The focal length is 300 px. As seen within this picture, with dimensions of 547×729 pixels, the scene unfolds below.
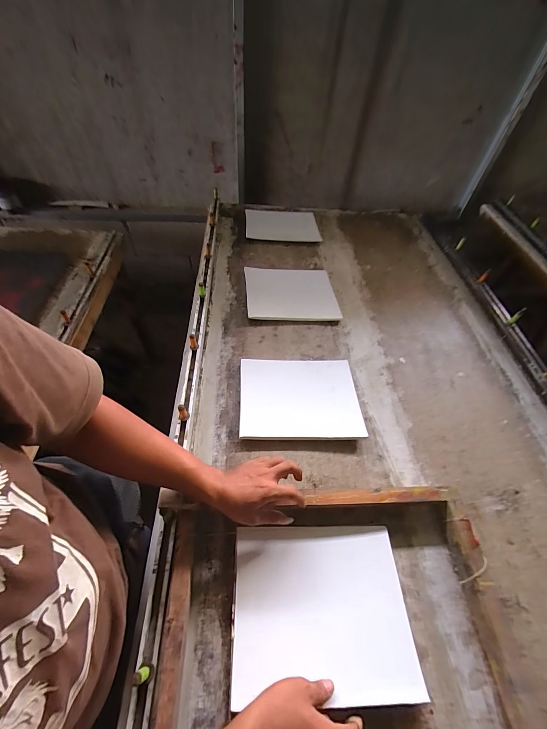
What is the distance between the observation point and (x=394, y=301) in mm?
916

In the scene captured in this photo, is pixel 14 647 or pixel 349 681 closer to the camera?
pixel 14 647

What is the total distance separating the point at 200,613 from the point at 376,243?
3.680ft

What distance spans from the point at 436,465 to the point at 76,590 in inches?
24.82

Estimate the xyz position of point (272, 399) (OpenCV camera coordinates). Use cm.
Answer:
(-0.2, 8.0, 69.4)

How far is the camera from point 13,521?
0.812 ft

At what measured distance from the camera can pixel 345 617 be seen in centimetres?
47.7

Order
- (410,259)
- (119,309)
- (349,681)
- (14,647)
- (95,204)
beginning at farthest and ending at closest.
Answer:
(119,309) → (95,204) → (410,259) → (349,681) → (14,647)

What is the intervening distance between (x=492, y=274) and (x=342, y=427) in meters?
1.09

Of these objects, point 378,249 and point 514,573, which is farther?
point 378,249

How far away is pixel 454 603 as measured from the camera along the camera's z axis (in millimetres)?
492

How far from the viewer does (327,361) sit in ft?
2.46

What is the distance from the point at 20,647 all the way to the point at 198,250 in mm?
1486

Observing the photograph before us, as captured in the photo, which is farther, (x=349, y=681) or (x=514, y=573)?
(x=514, y=573)

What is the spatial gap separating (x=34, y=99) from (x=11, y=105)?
86mm

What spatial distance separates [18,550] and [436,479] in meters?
0.66

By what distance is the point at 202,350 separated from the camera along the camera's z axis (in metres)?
0.73

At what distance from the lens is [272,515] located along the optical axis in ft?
1.65

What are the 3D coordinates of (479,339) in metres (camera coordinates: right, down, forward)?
(0.563, -0.068, 0.825)

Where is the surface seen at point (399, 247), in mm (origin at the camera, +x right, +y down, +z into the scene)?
(452, -421, 1080)

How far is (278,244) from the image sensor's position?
1.02 metres

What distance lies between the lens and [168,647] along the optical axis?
0.41 metres

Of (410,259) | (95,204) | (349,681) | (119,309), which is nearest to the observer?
(349,681)
